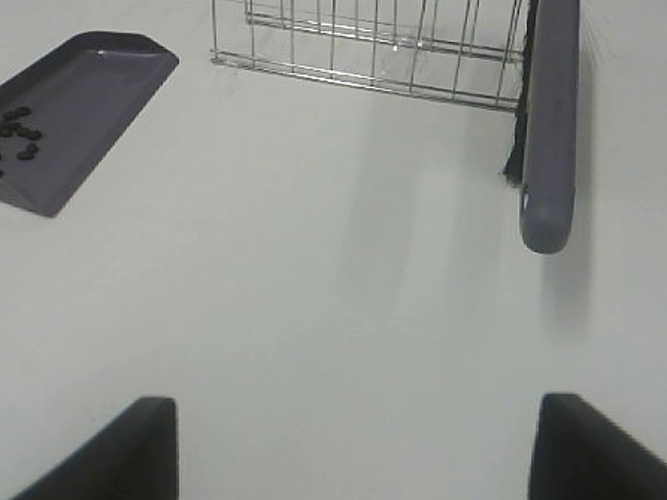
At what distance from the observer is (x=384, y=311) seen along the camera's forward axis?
47.9 cm

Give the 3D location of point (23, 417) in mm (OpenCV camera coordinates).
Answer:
(-173, 93, 424)

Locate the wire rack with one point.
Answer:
(369,18)

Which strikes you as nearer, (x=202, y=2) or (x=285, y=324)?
(x=285, y=324)

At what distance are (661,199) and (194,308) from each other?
353 millimetres

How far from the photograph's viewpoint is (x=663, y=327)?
473 mm

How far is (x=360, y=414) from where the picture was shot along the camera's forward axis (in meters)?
0.426

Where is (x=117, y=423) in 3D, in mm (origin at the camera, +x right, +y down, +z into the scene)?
(-30, 24, 106)

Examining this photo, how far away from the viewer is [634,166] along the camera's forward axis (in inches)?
23.12

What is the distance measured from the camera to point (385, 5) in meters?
0.764

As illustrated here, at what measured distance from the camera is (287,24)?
0.733m

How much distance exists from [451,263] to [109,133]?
0.294 meters

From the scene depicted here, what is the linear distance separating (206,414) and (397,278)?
15.6cm

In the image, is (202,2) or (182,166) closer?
(182,166)

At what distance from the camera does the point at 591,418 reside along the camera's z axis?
107 mm

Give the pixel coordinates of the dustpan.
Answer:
(41, 130)

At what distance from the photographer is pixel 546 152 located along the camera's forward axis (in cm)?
41.7

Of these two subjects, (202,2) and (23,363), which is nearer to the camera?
(23,363)

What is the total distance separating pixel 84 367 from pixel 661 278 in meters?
0.377
